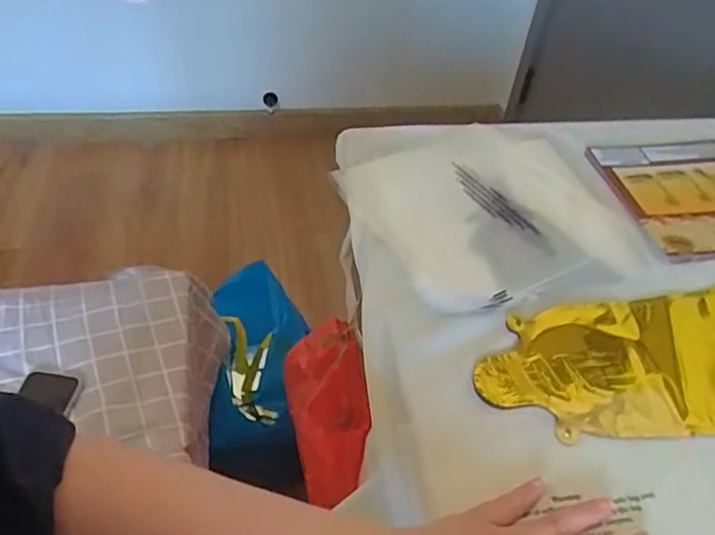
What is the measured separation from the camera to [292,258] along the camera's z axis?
1.90 metres

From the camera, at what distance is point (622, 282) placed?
20.36 inches

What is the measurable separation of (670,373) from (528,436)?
13.3 cm

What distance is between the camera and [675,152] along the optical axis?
0.67m

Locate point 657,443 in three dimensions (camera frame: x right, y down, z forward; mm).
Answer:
(203, 119, 414)

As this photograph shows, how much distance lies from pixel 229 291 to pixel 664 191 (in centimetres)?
73.9

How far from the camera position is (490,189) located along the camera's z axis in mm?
591

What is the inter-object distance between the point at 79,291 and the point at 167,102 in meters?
1.57

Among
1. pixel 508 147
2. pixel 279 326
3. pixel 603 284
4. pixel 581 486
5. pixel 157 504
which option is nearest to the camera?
pixel 157 504

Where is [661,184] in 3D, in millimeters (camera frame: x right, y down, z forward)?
(310, -85, 623)

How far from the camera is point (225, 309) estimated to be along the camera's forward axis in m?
1.10

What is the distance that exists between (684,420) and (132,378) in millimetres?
648

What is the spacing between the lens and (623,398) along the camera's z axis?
43.3 centimetres

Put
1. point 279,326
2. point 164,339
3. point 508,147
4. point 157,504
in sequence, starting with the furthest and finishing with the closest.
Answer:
point 279,326, point 164,339, point 508,147, point 157,504

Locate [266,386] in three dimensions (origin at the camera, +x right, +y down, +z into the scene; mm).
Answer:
(-160, 211, 1076)

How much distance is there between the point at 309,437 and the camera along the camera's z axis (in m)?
0.64

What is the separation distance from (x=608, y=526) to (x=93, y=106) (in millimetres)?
2100

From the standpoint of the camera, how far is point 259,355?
1.14 meters

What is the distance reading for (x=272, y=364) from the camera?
3.592 ft

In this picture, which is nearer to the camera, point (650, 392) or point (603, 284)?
point (650, 392)

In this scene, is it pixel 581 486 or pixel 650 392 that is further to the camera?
pixel 650 392

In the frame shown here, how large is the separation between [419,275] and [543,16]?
1.58 meters

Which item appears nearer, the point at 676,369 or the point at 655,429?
the point at 655,429
